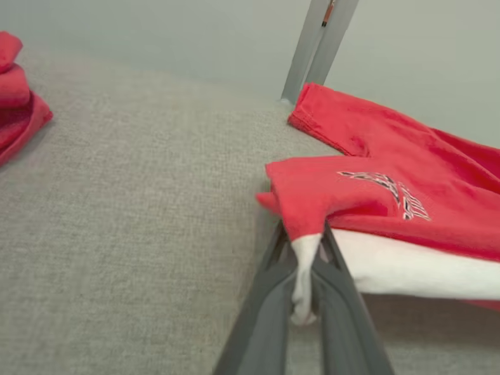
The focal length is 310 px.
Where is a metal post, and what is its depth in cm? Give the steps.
Pixel: (322, 39)
Opposite edges: (299, 35), (336, 50)
Size in the image = √((336 − 299)² + (50 − 35)²) = 40 px
True size ≈ 7.6 cm
Distance = focal length × true size / size in the image = 310 × 7.6 / 40 = 58.9 cm
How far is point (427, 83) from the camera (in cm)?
64.6
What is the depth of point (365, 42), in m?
0.575
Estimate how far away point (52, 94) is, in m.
0.212
